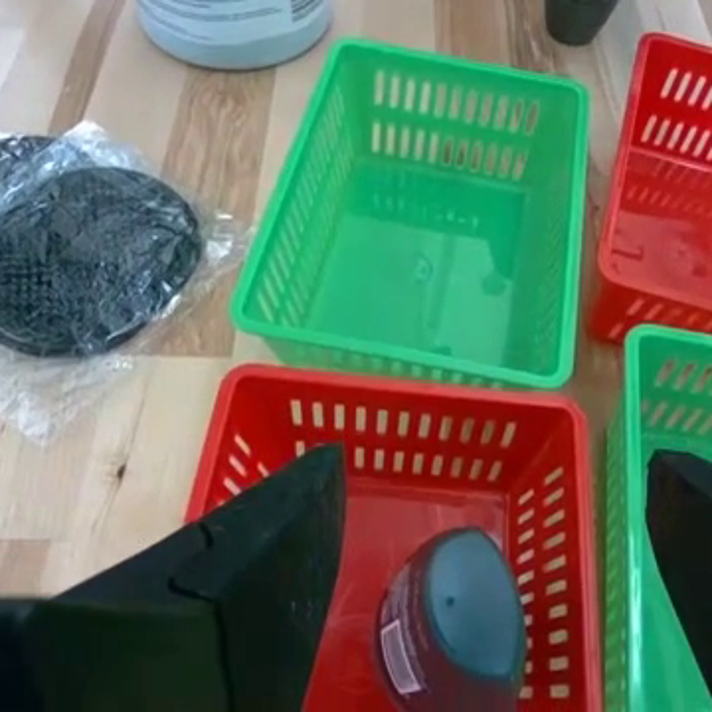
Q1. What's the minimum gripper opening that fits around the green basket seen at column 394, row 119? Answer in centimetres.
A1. Close to 11.6 cm.

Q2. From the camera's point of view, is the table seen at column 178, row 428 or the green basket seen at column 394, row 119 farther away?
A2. The green basket sits farther back.

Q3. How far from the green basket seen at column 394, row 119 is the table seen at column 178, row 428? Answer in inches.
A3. Approximately 6.7 in.

